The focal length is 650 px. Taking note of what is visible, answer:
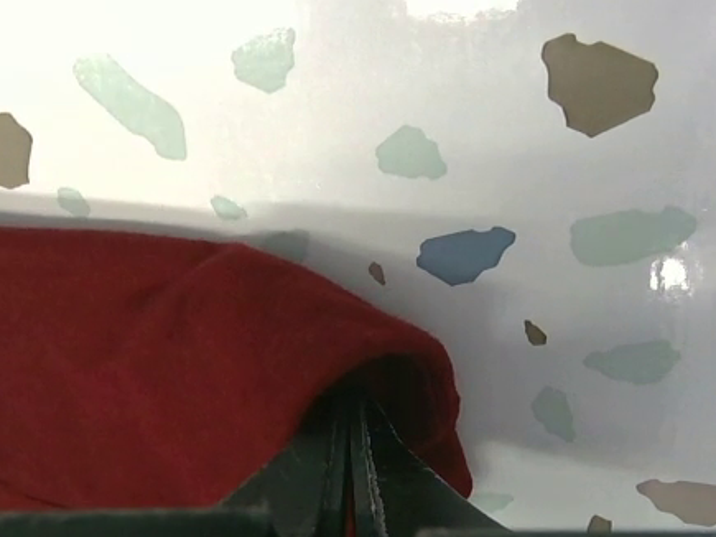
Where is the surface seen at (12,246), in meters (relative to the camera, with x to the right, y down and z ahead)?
(-0.086, -0.005, 0.161)

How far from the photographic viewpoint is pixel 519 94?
11.6 cm

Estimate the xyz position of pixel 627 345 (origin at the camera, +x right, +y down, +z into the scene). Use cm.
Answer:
(5.3, 1.5, 12.6)

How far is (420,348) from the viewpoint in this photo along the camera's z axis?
131mm

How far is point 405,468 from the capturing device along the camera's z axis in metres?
0.09

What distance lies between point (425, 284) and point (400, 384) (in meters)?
0.02

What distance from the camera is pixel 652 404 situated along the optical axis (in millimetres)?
129

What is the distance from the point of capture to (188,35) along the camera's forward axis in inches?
5.17

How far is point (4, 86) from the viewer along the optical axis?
149 millimetres

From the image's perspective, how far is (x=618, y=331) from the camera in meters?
0.13

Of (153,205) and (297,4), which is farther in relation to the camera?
(153,205)

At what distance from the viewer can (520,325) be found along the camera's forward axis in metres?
0.13

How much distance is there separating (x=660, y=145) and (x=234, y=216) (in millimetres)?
85

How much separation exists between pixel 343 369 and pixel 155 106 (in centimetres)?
6.8

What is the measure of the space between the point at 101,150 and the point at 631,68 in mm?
110

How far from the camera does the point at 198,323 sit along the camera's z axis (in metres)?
0.15

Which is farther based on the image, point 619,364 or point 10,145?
point 10,145

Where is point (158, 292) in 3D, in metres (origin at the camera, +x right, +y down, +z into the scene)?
(-0.047, 0.006, 0.151)
